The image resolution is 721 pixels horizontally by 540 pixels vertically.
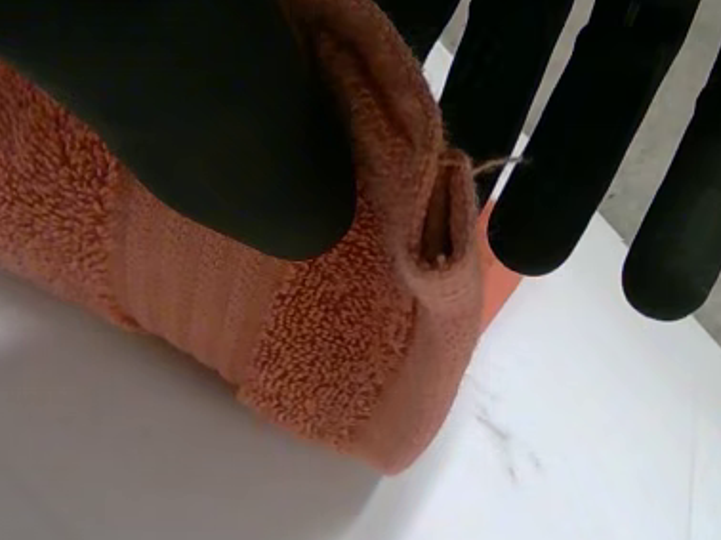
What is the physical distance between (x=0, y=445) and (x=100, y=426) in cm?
2.3

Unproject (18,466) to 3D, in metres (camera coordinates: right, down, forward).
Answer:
(-0.071, 0.041, 0.163)

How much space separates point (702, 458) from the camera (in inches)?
16.17

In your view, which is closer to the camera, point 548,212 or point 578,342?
point 548,212

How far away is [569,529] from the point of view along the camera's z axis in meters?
0.276

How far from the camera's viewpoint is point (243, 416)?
8.32 inches

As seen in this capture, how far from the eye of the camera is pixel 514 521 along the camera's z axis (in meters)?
0.258

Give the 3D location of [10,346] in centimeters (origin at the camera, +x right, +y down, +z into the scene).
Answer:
(-8.0, 1.8, 18.1)

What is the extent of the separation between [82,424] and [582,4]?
0.534m

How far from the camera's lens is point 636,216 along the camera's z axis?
618 millimetres

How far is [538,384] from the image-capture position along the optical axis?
0.335 metres

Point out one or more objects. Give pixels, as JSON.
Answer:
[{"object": "towel", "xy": [308, 319]}]

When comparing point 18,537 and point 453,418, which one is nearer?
point 18,537

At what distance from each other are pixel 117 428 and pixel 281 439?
0.048 metres

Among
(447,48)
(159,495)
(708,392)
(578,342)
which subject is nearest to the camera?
(159,495)

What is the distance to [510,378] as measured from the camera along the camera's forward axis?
0.322 meters

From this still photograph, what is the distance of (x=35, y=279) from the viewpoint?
7.34 inches

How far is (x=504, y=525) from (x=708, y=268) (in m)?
0.160
